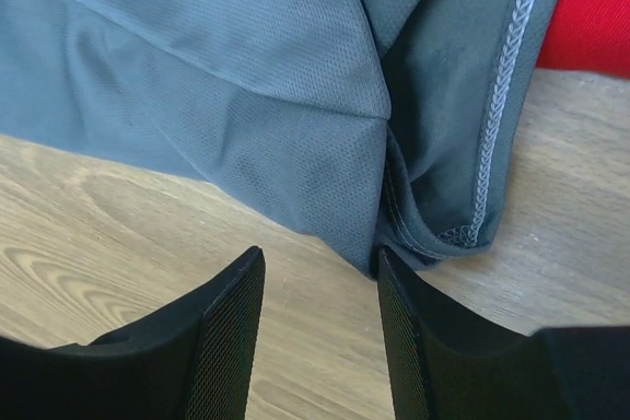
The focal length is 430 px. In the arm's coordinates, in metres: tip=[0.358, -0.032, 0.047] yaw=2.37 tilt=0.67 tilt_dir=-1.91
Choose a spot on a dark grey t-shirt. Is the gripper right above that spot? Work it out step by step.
Dark grey t-shirt: pixel (336, 77)
Spot straight below the gripper: (345, 226)
Offset right in the picture ≈ 0.008 m, after correcting for the viewing angle (in raw pixels, the point is left of the landing spot)
Offset up in the picture ≈ 0.059 m
Picture right, in the arm's axes = (cos(yaw), sin(yaw)) = (cos(2.37), sin(2.37)) = (-0.717, 0.697)
Picture up, in the arm's axes = (-sin(yaw), cos(yaw)) = (-0.697, -0.717)
Move = offset right × picture right + offset up × picture up = 0.008 × (-0.717, 0.697) + 0.059 × (-0.697, -0.717) = (-0.047, -0.037) m
Target = tip + move = (0.358, -0.032) + (-0.047, -0.037) = (0.311, -0.069) m
Distance to move = √((-0.047)² + (-0.037)²) = 0.060 m
Lined up (within 0.02 m)? 0.060 ≥ 0.02, so no
